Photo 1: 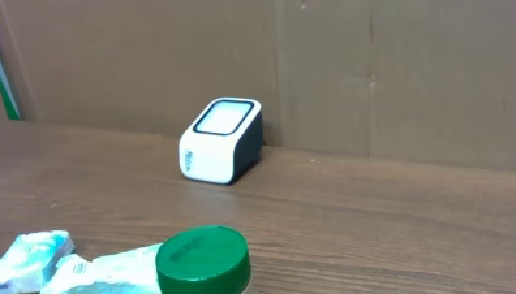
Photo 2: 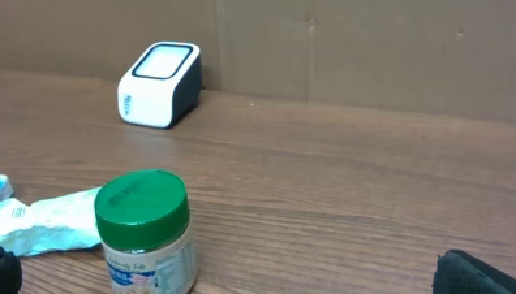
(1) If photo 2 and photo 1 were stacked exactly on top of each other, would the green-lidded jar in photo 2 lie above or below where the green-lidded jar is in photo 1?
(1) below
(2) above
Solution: 2
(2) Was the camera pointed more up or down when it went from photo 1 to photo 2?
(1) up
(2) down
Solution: 2
